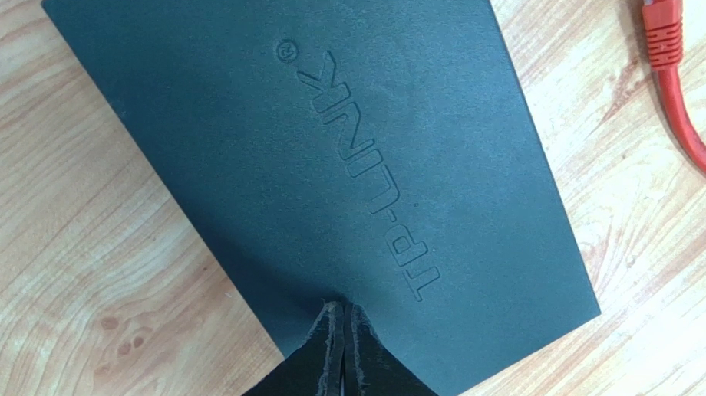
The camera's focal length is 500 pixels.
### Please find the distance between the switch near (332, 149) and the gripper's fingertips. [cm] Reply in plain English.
Straight-line range from the fingertips to the switch near (332, 149): 5.0 cm.

